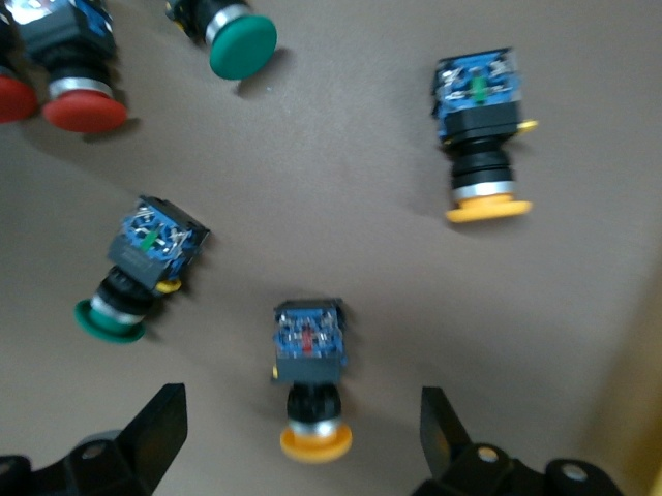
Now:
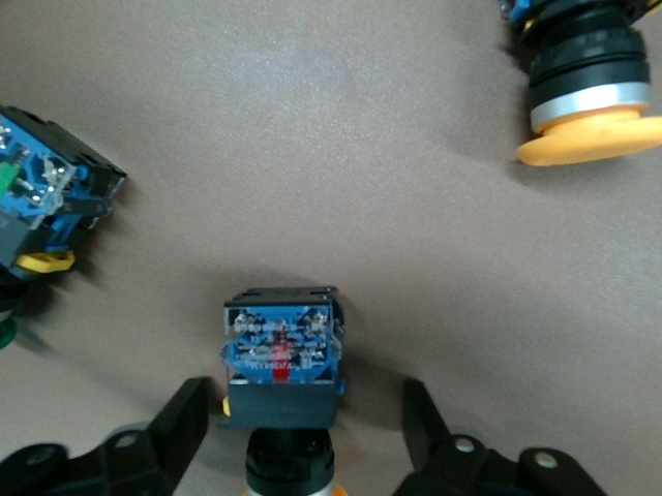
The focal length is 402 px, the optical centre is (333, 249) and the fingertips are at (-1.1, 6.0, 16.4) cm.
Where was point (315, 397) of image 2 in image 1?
[327, 365]
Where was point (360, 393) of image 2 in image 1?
[358, 366]
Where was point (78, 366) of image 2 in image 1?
[179, 351]
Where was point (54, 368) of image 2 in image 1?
[165, 352]
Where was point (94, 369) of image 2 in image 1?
[190, 353]
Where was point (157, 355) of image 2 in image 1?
[230, 342]
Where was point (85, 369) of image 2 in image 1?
[184, 353]
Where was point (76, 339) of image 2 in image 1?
[178, 334]
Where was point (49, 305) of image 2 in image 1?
[161, 312]
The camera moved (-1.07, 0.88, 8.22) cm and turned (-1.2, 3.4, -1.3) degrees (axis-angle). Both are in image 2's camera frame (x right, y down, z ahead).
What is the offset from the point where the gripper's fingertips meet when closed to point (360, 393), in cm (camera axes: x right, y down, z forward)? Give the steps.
In image 1: (358, 366)
Lens distortion: small
With the camera's turn undone = (358, 366) rotated by (1.2, -3.4, 1.3) degrees = (331, 357)
Disparity in y = 357 - 393 = -36 px
Pixels from centre = 357 - 249 = 108 px
Depth = (focal length * move down - pixels from centre * move ahead) / disparity = (402 * 0.88 - 108 * 8.22) / (-36) = (353.76 - 887.76) / (-36) = -534 / (-36) = 14.8 cm
Right of the camera = (x - centre x) * depth / focal length = (360 - 333) * 14.8 / 402 = 1.0 cm
Down from the camera = (y - centre y) * depth / focal length = (393 - 249) * 14.8 / 402 = 5.3 cm
Offset = (right, down, depth) - fingertips = (1.0, 5.3, 14.8) - (-1.1, 6.0, 16.4) = (2.1, -0.7, -1.6) cm
Between the fingers? maybe
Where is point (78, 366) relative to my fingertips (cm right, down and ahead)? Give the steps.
In image 1: (179, 351)
Lens distortion: small
With the camera's turn undone = (179, 351) rotated by (1.2, -3.4, 1.3) degrees = (150, 341)
Disparity in x = 150 - 78 = 72 px
Pixels from centre = 150 - 333 = -183 px
Depth = (focal length * move right - pixels from centre * move ahead) / disparity = (402 * (-1.07) - (-183) * 8.22) / 72 = (-430.14 - (-1504.26)) / 72 = 1074.12 / 72 = 14.9 cm
Right of the camera: about -9.6 cm
Down from the camera: about 4.4 cm
Offset = (right, down, depth) - fingertips = (-9.6, 4.4, 14.9) - (-1.1, 6.0, 16.4) = (-8.5, -1.6, -1.5) cm
Between the fingers? no
